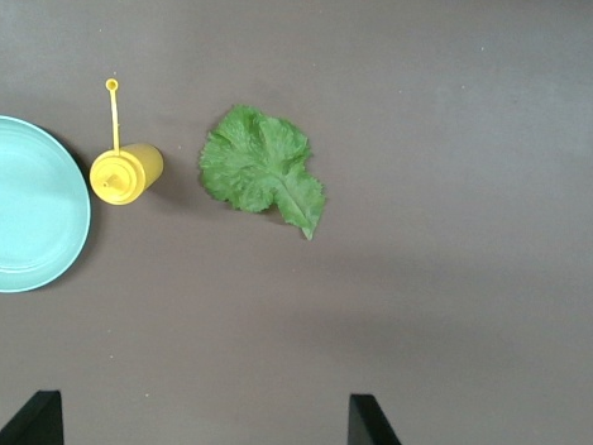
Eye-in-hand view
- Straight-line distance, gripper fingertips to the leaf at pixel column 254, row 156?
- Around 391 millimetres to the leaf at pixel column 254, row 156.
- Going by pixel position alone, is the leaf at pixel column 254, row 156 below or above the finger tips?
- The leaf at pixel column 254, row 156 appears above the finger tips in the picture.
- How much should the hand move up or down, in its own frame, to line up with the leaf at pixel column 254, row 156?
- Shift 93 millimetres up.
